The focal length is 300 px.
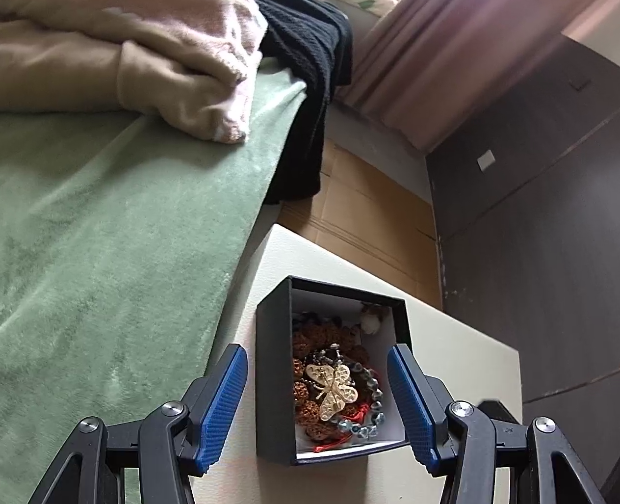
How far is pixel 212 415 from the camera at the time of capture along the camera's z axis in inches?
2.93

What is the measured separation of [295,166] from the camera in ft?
2.30

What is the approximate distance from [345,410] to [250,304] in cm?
10.5

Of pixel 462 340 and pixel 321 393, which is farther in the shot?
pixel 462 340

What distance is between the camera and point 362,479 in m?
0.19

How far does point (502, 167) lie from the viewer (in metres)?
1.01

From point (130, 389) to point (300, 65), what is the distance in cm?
52.2

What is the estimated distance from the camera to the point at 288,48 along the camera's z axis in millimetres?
444

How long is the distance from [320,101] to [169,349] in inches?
20.76

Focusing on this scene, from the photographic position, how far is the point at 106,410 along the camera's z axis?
0.451 ft

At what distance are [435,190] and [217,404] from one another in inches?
59.46

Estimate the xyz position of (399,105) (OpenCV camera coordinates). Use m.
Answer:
(0.441, -0.737, 1.341)

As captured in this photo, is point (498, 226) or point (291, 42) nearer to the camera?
point (291, 42)

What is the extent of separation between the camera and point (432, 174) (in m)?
1.48

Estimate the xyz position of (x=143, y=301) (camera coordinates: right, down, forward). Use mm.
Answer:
(-115, 32, 185)

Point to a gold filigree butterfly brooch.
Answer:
(331,386)

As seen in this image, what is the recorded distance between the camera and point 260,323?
0.684 feet

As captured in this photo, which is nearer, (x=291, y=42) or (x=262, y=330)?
(x=262, y=330)
